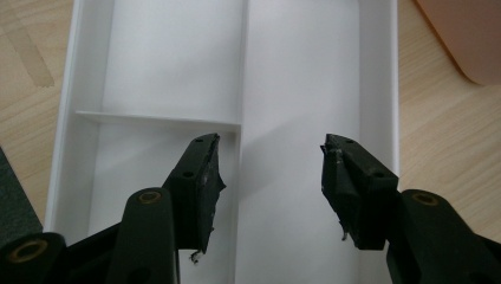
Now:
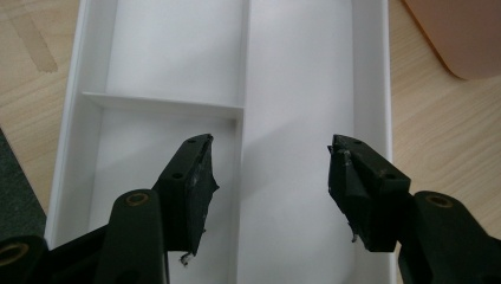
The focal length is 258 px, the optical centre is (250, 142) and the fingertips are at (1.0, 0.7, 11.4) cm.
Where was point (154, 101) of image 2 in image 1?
[148, 117]
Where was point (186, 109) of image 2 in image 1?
[182, 123]
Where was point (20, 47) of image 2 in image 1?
[17, 62]
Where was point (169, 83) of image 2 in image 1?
[166, 95]
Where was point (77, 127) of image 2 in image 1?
[71, 145]
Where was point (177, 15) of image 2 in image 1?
[175, 23]
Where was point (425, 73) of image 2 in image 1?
[439, 79]
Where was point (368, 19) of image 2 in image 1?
[376, 21]
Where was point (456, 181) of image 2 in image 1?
[470, 194]
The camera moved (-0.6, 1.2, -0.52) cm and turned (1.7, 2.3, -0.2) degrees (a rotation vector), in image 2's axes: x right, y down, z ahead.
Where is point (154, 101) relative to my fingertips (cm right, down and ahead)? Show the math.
Same point in image 1: (148, 117)
Lens distortion: small
With the camera's turn undone = (148, 117) rotated by (-1.7, -2.3, 0.2) degrees = (136, 124)
Parallax in y = 124 - 101 = 23 px
Pixels from centre = 124 - 142 = -18 px
Depth = (focal length * move down - pixels from centre * move ahead) / parallax = (258 * 1.2 - (-18) * (-0.52)) / 23 = (309.6 - 9.36) / 23 = 300.24 / 23 = 13.1 cm
Right of the camera = (x - centre x) * depth / focal length = (154 - 250) * 13.1 / 258 = -4.9 cm
Down from the camera = (y - centre y) * depth / focal length = (101 - 142) * 13.1 / 258 = -2.1 cm
From the fingertips = (right, down, depth) - fingertips = (-4.9, -2.1, 13.1) - (1.0, 0.7, 11.4) = (-5.9, -2.8, 1.7) cm
Between the fingers? no
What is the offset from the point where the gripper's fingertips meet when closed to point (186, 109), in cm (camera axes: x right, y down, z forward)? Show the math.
Same point in image 1: (182, 123)
Lens distortion: small
With the camera's turn undone = (182, 123) rotated by (-1.7, -2.3, 0.2) degrees = (171, 130)
Parallax in y = 130 - 109 = 21 px
Pixels from centre = 130 - 142 = -12 px
Depth = (focal length * move down - pixels from centre * move ahead) / parallax = (258 * 1.2 - (-12) * (-0.52)) / 21 = (309.6 - 6.24) / 21 = 303.36 / 21 = 14.4 cm
Right of the camera = (x - centre x) * depth / focal length = (186 - 250) * 14.4 / 258 = -3.6 cm
Down from the camera = (y - centre y) * depth / focal length = (109 - 142) * 14.4 / 258 = -1.8 cm
From the fingertips = (right, down, depth) - fingertips = (-3.6, -1.8, 14.4) - (1.0, 0.7, 11.4) = (-4.6, -2.5, 3.0) cm
Between the fingers? no
